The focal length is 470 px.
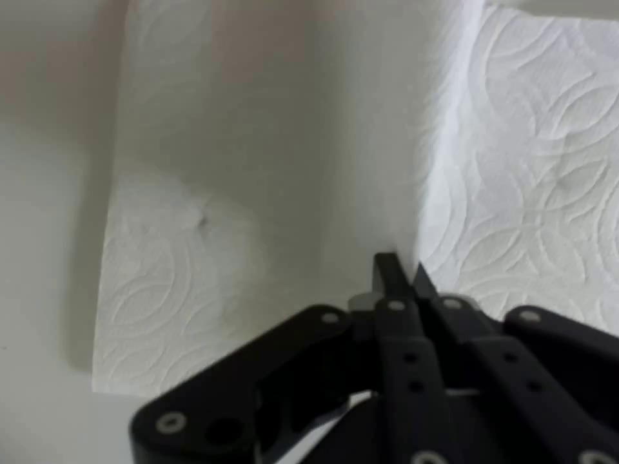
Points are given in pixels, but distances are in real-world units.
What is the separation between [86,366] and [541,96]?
208 millimetres

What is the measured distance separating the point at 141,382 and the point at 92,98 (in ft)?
0.384

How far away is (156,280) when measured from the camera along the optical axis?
189 mm

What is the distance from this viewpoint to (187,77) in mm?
168

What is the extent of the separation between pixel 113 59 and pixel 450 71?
116mm

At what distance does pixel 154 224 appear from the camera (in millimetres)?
183

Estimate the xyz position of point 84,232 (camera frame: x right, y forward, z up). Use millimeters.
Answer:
(-89, 186, 0)

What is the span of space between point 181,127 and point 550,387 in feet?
0.464

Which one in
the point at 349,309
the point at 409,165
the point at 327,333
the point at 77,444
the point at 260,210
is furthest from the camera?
the point at 77,444

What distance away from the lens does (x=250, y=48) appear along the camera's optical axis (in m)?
0.165

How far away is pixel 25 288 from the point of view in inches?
7.65

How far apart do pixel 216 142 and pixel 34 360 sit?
0.125m

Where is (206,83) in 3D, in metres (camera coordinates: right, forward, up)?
(-0.037, 0.169, 0.053)

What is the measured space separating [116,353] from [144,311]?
0.078 feet

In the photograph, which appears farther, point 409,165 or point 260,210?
point 260,210

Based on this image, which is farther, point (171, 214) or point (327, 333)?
point (171, 214)

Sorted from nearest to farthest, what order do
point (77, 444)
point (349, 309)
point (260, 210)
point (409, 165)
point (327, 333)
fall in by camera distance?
1. point (327, 333)
2. point (349, 309)
3. point (409, 165)
4. point (260, 210)
5. point (77, 444)

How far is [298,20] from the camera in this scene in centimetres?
16.2

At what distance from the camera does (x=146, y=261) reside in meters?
0.187

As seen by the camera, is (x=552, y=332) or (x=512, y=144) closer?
(x=552, y=332)

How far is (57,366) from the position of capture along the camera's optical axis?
203 mm

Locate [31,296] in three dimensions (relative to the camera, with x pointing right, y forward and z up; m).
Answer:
(-0.115, 0.195, -0.027)

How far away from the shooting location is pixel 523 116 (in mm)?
165
